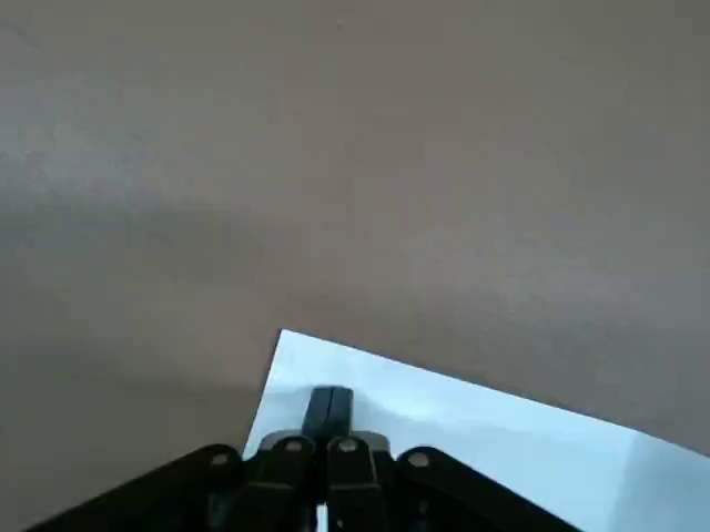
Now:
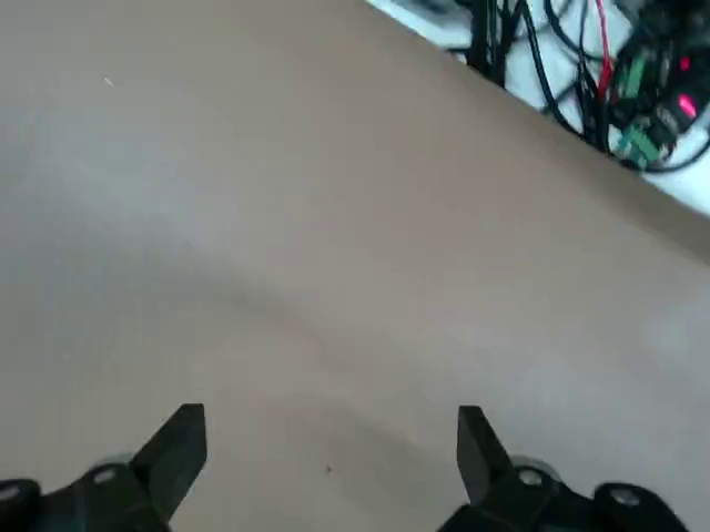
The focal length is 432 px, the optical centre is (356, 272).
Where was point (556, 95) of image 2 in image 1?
out of view
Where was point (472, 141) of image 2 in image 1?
out of view
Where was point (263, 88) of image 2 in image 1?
out of view
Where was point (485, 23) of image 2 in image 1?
out of view
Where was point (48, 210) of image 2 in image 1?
out of view
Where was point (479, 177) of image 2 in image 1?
out of view
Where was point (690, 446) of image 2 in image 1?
out of view
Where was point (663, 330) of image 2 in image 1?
out of view
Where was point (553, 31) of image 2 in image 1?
out of view
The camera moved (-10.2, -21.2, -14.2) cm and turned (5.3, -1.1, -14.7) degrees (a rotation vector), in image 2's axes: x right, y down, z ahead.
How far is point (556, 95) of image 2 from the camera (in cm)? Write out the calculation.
Match in image 1: out of view, so can't triangulate
Depth by eye ~ 31.9 cm
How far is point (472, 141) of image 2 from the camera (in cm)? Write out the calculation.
Match in image 1: out of view, so can't triangulate
Depth by eye ~ 31.2 cm
